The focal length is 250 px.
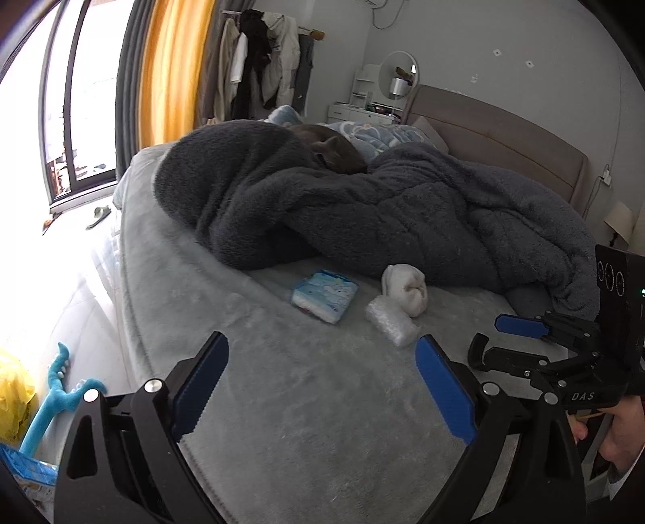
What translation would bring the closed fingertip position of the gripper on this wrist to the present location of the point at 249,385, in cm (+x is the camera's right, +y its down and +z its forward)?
(-5.8, 6.2, 5.0)

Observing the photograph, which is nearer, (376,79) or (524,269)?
(524,269)

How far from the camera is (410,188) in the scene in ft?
1.303

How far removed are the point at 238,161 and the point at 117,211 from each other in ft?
4.922

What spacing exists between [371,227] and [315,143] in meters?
0.292

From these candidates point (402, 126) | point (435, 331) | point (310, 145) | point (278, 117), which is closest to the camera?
point (435, 331)

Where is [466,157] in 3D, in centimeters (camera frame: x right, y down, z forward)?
(105.2, -79.2, 143.8)

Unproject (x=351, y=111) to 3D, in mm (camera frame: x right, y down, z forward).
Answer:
(292, -1470, 2001)

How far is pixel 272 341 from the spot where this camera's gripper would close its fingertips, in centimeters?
10.7

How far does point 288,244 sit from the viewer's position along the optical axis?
310mm

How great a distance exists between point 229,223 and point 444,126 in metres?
1.935

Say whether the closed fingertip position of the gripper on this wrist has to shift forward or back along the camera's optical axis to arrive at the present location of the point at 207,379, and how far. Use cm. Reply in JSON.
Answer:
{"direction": "back", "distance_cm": 4.5}

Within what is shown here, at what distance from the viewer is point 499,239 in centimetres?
34.7

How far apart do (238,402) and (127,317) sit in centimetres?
17.7

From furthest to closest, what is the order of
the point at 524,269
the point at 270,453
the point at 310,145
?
the point at 310,145 > the point at 524,269 > the point at 270,453

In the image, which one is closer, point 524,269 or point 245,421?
point 245,421

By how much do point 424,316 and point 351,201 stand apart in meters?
0.178

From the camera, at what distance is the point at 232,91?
1265 millimetres

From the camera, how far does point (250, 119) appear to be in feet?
5.055

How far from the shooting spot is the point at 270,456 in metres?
0.136

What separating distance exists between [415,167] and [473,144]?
58.49 inches

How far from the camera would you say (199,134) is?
0.272 metres

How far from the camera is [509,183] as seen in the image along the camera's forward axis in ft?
1.102

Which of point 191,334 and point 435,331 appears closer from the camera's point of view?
point 191,334

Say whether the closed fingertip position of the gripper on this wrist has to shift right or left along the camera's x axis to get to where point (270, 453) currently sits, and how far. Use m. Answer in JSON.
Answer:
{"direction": "left", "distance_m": 0.036}

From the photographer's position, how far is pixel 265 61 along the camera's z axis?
1294mm

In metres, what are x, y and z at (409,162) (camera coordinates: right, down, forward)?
(0.184, -0.218, 0.459)
